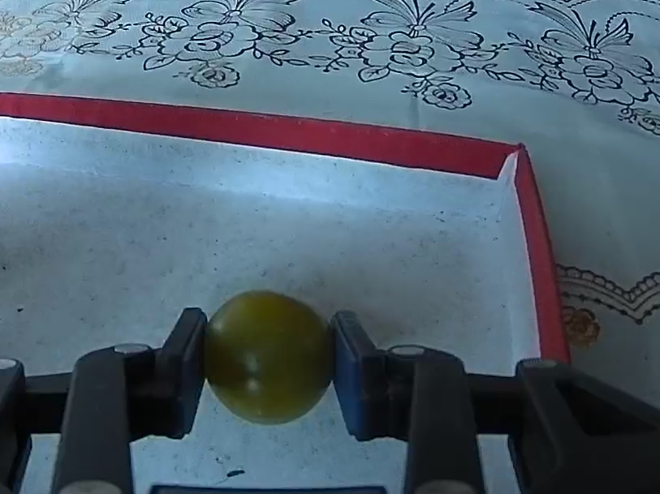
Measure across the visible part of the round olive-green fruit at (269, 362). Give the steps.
Actual size ≈ 3.0 cm
Edges: (269, 291), (269, 424)
Size in pixels = 424 - 291 = 133 px
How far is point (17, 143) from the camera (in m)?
0.251
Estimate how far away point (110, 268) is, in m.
0.207
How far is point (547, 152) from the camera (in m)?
0.256
